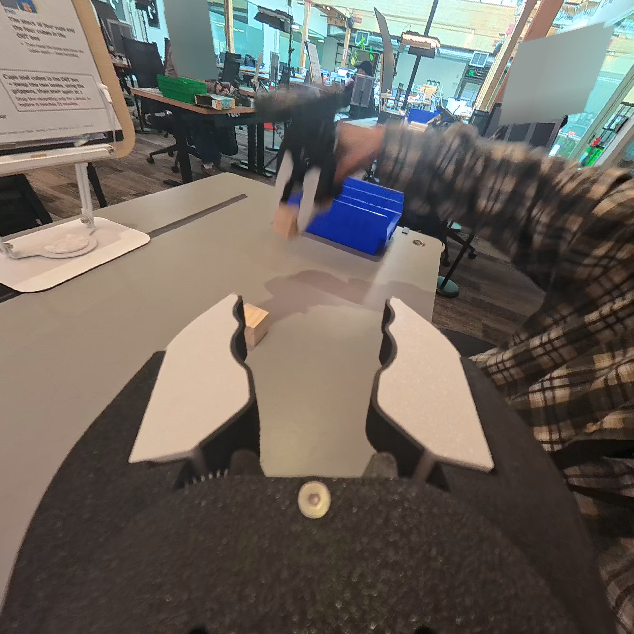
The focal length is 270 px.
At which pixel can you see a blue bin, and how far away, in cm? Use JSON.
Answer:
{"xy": [360, 223], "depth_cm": 60.7}

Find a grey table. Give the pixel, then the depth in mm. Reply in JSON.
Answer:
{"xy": [103, 343], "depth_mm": 349}

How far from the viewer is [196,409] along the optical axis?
0.069 meters

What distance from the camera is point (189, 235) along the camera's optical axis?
580mm

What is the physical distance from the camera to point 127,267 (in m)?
0.470

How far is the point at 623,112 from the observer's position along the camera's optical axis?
334.9 centimetres

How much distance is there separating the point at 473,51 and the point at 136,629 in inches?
280.34

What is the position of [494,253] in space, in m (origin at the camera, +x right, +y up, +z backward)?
(1.765, 0.635, -2.645)

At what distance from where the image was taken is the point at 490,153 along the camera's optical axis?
355 millimetres

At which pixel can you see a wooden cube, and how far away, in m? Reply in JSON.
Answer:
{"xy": [256, 324], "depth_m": 0.367}

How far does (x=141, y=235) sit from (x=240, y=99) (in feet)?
8.246

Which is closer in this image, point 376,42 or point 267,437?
point 267,437

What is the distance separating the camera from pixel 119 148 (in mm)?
462

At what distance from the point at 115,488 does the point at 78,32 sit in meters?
0.623

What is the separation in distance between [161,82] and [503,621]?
2.932 m

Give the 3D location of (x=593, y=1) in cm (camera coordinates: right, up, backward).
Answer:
(416.9, 476.7, -401.4)

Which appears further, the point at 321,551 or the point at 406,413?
the point at 406,413

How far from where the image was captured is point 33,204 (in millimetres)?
1051

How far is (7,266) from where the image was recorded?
41.9 cm

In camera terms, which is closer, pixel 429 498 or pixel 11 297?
pixel 429 498
